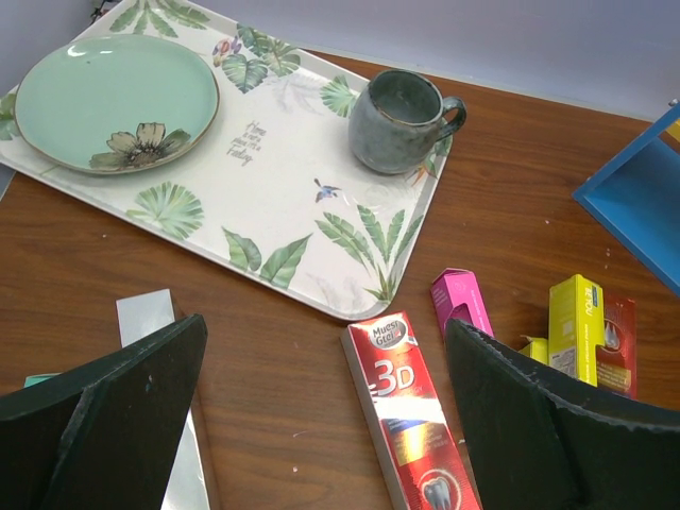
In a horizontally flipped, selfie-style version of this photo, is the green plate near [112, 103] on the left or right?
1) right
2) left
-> 1
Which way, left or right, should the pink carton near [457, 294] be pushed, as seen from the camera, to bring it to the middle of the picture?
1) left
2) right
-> 1
